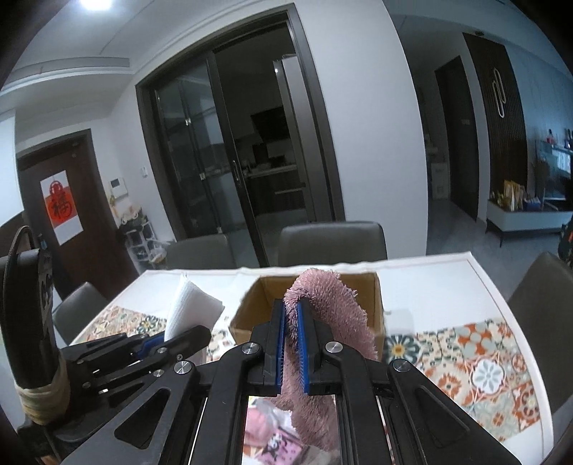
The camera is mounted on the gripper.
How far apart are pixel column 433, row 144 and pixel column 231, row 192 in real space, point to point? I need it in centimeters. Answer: 317.5 centimeters
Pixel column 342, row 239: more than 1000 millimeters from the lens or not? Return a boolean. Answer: false
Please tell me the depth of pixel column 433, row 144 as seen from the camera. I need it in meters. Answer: 2.704 meters
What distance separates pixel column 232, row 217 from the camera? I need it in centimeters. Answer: 182.5 centimeters
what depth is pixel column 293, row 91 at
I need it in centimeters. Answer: 128.9 centimeters
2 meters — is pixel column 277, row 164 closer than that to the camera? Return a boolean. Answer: false
